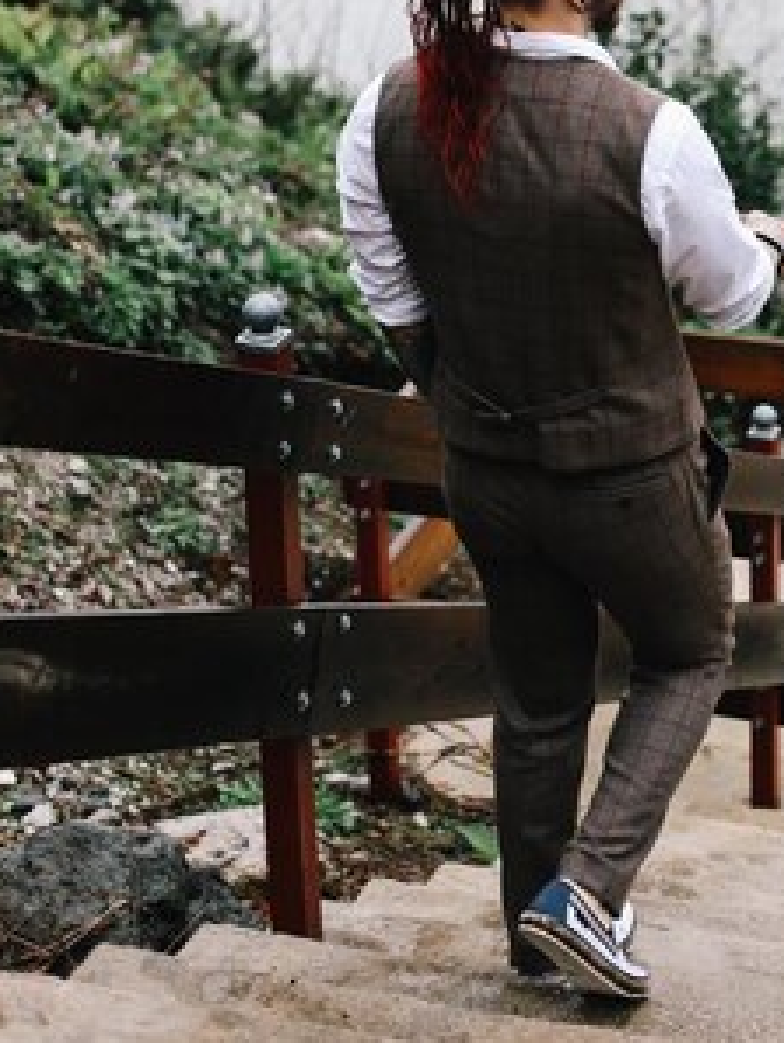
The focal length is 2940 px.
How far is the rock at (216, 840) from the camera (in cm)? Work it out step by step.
Endpoints: (154, 825), (264, 825)
True size ≈ 16.5 cm
Size in the image = 264 - 154 = 110 px
Distance from the camera = focal length × true size / size in the image = 2940 × 16.5 / 110 = 441.0 cm
